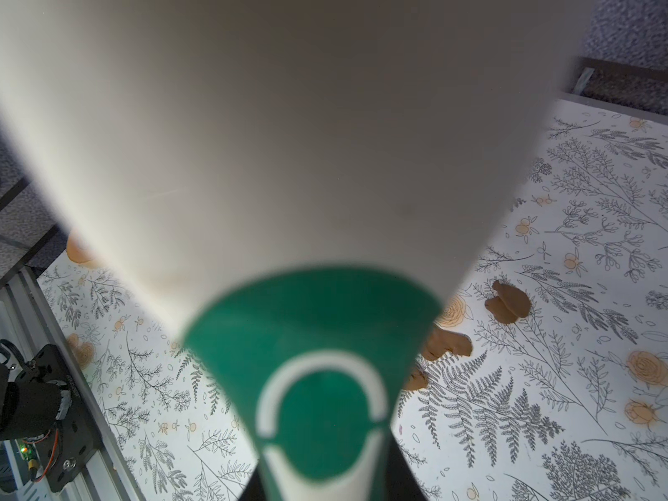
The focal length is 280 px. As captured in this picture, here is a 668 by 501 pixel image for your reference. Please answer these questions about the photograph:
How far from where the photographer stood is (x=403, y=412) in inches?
11.61

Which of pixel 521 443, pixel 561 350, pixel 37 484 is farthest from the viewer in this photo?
pixel 37 484

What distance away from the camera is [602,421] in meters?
0.26

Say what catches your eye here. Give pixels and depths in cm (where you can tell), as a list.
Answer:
- brush (270, 151)
- soil (507, 303): 30.9 cm

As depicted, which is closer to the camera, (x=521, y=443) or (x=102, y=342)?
(x=521, y=443)

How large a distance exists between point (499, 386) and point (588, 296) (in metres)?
0.13

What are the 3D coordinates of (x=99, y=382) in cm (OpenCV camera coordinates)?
(-34.0, 17.8, 39.6)

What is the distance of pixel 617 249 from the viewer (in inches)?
12.12

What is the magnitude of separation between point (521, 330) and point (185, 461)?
0.40 m

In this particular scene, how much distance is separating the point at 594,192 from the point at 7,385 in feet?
2.43

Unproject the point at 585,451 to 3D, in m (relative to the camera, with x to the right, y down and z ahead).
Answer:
(0.222, 0.166, 0.251)

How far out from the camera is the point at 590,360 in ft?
0.90

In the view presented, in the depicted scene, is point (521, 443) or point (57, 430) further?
point (57, 430)

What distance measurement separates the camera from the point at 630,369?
26.6 cm

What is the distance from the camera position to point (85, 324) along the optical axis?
0.45 meters

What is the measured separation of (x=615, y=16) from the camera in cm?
35.0

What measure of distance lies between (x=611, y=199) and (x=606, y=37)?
20.6cm

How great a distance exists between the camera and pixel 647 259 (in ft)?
0.97
